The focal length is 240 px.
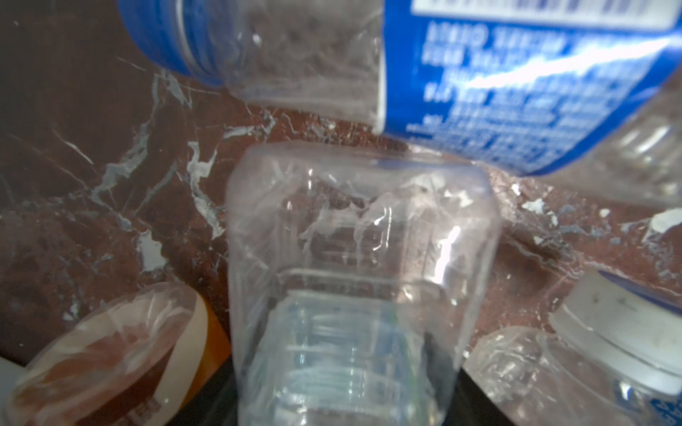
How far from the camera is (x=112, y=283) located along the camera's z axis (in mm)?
128

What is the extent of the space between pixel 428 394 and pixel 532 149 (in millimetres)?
62

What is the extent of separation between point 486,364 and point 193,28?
16.7 cm

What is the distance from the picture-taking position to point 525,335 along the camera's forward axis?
113mm

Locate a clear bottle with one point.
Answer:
(354, 280)

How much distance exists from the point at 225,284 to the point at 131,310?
0.120ft

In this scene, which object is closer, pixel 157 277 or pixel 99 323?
pixel 99 323

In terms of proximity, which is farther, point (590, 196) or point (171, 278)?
point (171, 278)

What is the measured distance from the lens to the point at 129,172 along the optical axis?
11.0 cm

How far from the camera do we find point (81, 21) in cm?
9.4

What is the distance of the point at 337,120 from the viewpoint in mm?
98

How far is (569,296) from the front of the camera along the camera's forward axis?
8.5cm

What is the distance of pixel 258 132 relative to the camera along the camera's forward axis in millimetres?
102

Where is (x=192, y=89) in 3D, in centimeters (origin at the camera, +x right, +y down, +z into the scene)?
(-6.1, -4.7, 9.9)

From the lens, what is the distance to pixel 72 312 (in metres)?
0.14

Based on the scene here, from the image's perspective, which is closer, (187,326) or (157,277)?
(187,326)

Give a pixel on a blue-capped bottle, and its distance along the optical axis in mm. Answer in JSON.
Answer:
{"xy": [517, 92], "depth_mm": 38}

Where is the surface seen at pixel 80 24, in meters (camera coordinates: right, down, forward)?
(-0.103, -0.069, 0.095)

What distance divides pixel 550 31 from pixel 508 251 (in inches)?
3.86
